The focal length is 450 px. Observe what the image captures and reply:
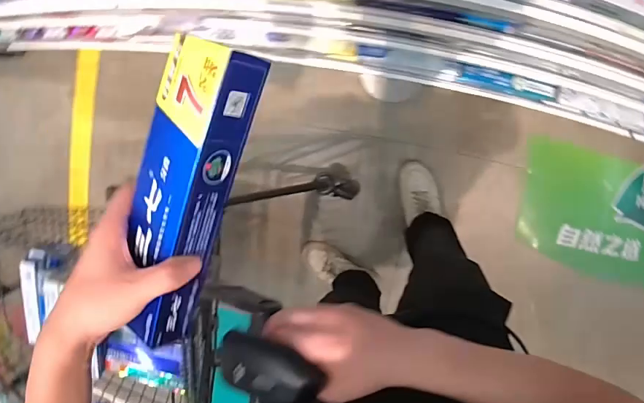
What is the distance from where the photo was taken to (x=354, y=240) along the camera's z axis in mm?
1363

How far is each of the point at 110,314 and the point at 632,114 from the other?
1.14 metres

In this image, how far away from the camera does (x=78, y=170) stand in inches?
58.78

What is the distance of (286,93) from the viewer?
139.0 centimetres

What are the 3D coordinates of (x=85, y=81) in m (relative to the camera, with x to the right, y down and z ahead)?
(-0.841, -0.437, 1.413)

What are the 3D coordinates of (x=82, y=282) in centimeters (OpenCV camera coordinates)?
(-16.5, 5.6, 27.6)

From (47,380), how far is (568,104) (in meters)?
1.10

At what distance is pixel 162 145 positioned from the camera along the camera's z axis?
0.946 feet

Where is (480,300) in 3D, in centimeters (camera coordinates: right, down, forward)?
(21.2, 12.9, 56.1)

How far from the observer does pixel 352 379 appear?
1.160 ft

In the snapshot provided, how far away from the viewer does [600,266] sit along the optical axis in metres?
1.30

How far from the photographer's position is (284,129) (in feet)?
4.60

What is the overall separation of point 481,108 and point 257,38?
0.67 meters

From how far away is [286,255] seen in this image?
1.45m

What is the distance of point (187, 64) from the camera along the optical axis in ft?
0.89
